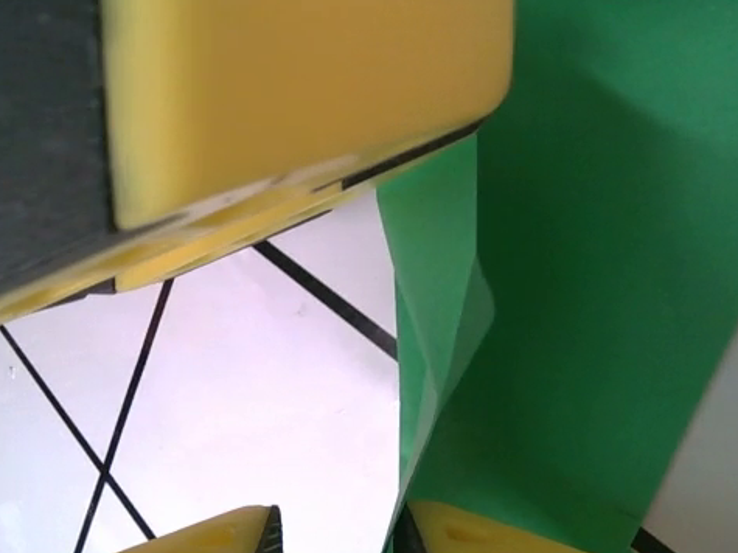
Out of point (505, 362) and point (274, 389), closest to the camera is point (505, 362).
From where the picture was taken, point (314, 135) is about 1.8 inches away.
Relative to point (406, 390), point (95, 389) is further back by 2.8 inches.
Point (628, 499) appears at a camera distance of 4.0 inches.
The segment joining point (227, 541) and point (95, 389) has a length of 5.6 inches.
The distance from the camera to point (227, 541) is 2.9 inches.
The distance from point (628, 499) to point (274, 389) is 3.2 inches.
